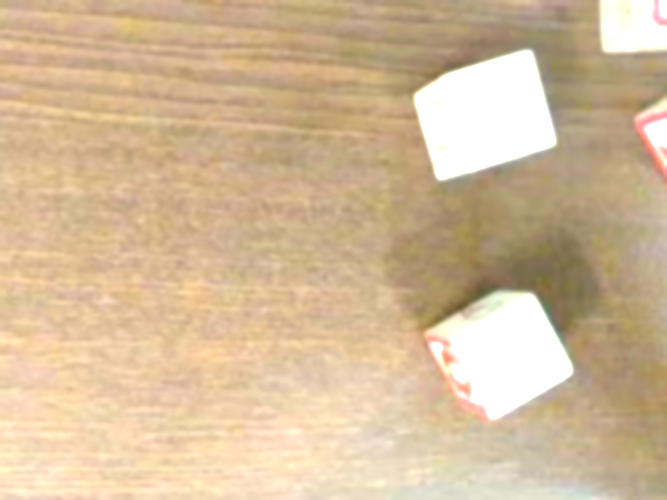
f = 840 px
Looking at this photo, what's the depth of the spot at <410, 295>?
About 30 centimeters
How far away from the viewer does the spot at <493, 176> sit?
About 30 centimeters
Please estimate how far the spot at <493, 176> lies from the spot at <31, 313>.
About 17 centimeters
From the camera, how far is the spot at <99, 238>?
About 28 centimeters
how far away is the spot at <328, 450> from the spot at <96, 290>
About 10 centimeters
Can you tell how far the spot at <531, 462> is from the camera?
About 30 centimeters
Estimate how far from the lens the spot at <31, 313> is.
About 27 centimeters
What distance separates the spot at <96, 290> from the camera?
About 28 centimeters
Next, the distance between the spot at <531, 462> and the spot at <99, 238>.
About 17 centimeters
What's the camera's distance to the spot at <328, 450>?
About 29 centimeters
